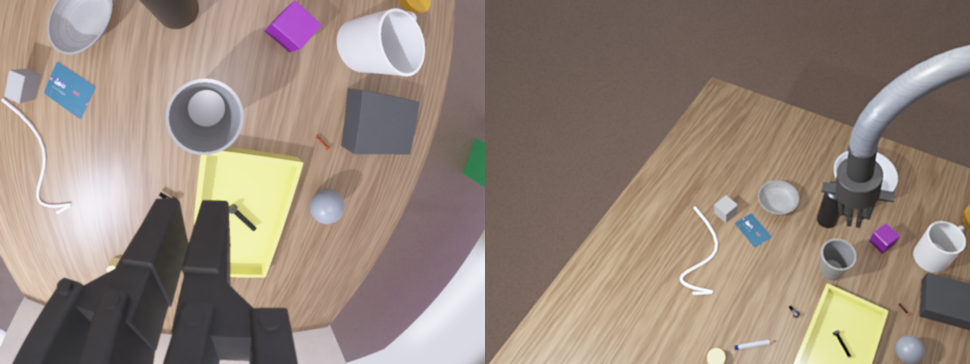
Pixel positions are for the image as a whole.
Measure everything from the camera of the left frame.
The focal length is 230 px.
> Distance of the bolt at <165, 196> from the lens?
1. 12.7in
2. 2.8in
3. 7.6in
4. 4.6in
1
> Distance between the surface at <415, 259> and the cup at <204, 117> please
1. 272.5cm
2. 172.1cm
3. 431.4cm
1
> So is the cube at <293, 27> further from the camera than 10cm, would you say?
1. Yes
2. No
1
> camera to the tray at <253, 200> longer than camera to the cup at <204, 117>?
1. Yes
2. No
1
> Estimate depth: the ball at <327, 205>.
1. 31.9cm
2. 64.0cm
1
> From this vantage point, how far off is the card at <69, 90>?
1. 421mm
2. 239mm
2
